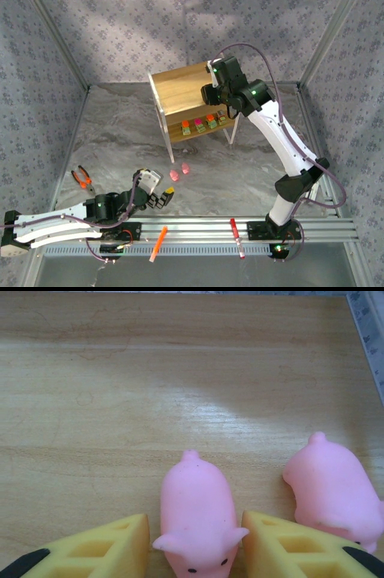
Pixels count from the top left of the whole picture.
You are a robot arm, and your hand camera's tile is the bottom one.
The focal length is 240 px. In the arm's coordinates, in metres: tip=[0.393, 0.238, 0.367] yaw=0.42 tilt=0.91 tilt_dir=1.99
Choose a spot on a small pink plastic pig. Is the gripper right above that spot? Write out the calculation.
Small pink plastic pig: pixel (195, 495)
Spot straight below the gripper: (195, 523)
Error right in the picture ≈ 0.000 m
Error up in the picture ≈ 0.007 m
Picture right, in the arm's axes = (cos(yaw), sin(yaw)) = (cos(0.42), sin(0.42)) = (0.913, 0.408)
Picture up, in the arm's axes = (-sin(yaw), cos(yaw)) = (-0.408, 0.913)
Move = error right * picture right + error up * picture up = 0.000 * (0.913, 0.408) + 0.007 * (-0.408, 0.913) = (-0.003, 0.006) m
New position = tip + move = (0.393, 0.238) + (-0.003, 0.006) = (0.390, 0.244) m
Distance to move = sqrt((-0.003)^2 + 0.006^2) = 0.007 m
Lined up (within 0.02 m)? 0.007 < 0.02, so yes
